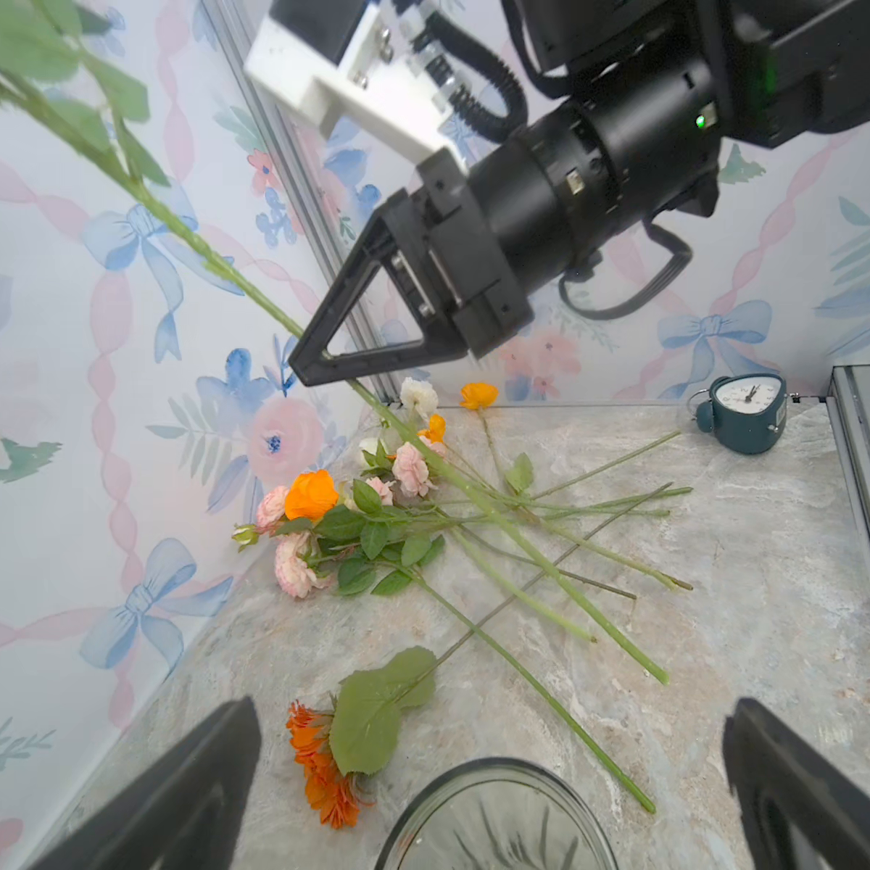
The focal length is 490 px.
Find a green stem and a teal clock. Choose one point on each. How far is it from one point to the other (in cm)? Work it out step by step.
Green stem: pixel (532, 602), depth ~ 49.1 cm
Teal clock: pixel (740, 412), depth ~ 56.0 cm
Offset across the image ~ 30.7 cm
Depth offset = 56.0 - 49.1 = 6.9 cm
Total distance = sqrt(offset across the image**2 + depth offset**2) = sqrt(30.7**2 + 6.9**2) = 31.5 cm
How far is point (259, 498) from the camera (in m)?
0.70
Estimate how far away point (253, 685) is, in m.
0.53
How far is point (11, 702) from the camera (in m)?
0.46
